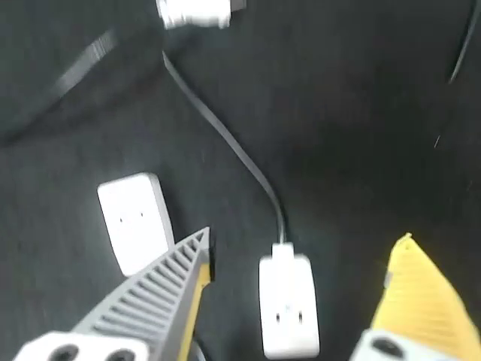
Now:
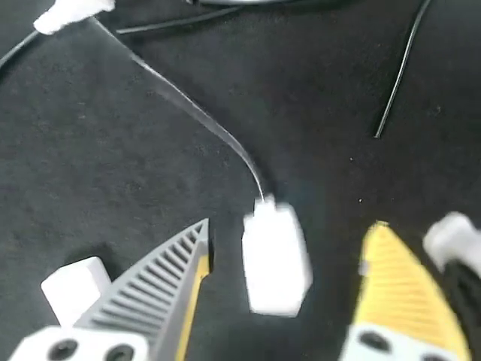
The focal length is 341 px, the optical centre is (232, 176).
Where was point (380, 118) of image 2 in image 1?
[464, 39]
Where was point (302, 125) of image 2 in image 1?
[384, 39]
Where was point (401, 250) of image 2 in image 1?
on the gripper
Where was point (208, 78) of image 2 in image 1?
out of view
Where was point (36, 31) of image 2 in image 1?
out of view
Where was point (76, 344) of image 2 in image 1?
on the gripper
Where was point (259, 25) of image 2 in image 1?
out of view
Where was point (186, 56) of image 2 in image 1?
out of view
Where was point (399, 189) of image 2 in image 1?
out of view
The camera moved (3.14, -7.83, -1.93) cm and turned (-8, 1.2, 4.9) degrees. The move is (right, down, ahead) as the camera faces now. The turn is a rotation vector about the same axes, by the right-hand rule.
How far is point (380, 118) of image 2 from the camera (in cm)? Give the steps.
Same point in image 1: (464, 39)
Lens distortion: small
Corrected for the turn = (464, 39) rotated by (8, -1.2, -4.9) degrees = (455, -38)
Disparity in y = -38 - 118 = -156 px
Pixels from centre = -38 - 176 = -214 px
Depth = (focal length * move down - pixels from centre * move ahead) / disparity = (341 * (-7.83) - (-214) * (-1.93)) / (-156) = (-2670.03 - 413.02) / (-156) = -3083.05 / (-156) = 19.8 cm
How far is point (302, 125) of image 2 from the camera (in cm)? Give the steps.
Same point in image 1: (384, 39)
Lens distortion: small
Corrected for the turn = (384, 39) rotated by (8, -1.2, -4.9) degrees = (371, -32)
Disparity in y = -32 - 125 = -157 px
Pixels from centre = -32 - 176 = -208 px
Depth = (focal length * move down - pixels from centre * move ahead) / disparity = (341 * (-7.83) - (-208) * (-1.93)) / (-157) = (-2670.03 - 401.44) / (-157) = -3071.47 / (-157) = 19.6 cm
